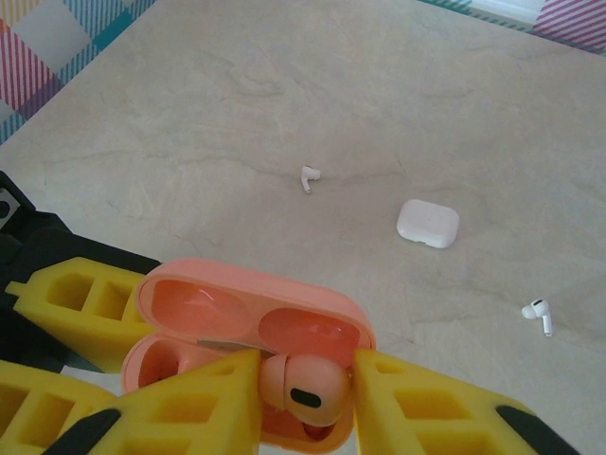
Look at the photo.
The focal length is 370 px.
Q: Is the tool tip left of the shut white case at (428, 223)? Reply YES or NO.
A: YES
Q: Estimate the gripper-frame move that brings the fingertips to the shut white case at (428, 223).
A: right 13.0cm, then down 9.0cm, then forward 27.7cm
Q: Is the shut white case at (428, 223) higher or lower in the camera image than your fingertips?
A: higher
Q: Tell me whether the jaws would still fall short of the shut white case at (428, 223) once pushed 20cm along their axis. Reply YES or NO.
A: YES
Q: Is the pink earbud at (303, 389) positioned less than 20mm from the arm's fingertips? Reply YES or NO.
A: YES
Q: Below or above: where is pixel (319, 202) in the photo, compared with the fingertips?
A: above
